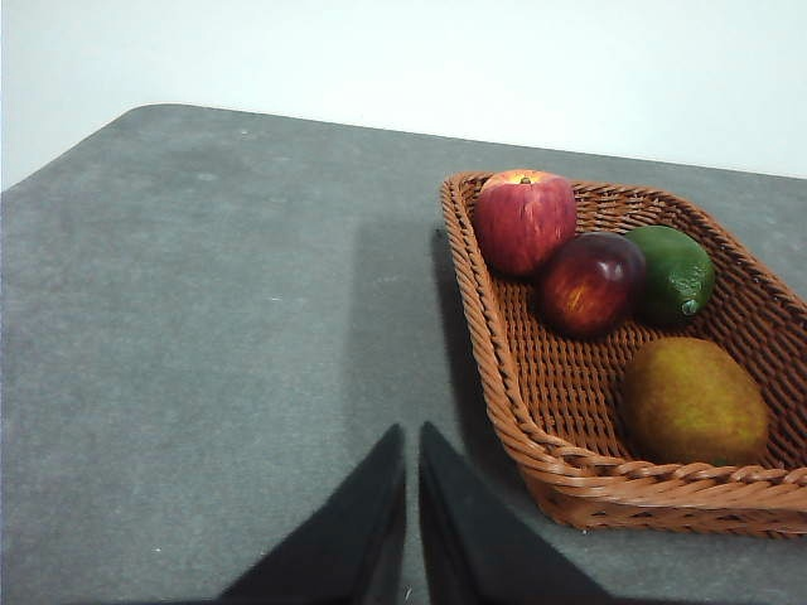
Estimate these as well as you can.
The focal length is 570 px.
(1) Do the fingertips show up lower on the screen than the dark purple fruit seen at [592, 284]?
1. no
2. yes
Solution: 2.
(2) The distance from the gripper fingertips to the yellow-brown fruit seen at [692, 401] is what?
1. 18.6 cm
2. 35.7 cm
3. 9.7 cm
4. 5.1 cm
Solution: 1.
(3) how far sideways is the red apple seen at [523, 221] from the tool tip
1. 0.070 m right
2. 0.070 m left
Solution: 1.
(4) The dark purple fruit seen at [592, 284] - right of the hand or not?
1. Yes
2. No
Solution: 1.
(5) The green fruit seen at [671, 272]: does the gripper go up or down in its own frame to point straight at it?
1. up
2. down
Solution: 2.
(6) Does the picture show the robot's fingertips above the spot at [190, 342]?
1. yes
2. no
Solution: 2.
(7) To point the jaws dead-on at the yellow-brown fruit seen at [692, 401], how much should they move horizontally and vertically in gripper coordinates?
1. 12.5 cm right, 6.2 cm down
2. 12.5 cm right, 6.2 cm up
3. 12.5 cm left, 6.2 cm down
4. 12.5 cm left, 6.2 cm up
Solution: 1.
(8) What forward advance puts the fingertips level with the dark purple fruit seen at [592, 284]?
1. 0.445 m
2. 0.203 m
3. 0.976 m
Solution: 2.
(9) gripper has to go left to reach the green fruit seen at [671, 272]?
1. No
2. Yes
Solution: 1.
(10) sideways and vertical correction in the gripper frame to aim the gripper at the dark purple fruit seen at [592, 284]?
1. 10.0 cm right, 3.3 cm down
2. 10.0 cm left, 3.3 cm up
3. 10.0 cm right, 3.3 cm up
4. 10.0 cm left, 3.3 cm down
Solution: 1.
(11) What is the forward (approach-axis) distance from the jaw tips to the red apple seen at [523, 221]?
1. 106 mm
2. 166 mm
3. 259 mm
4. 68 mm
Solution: 3.
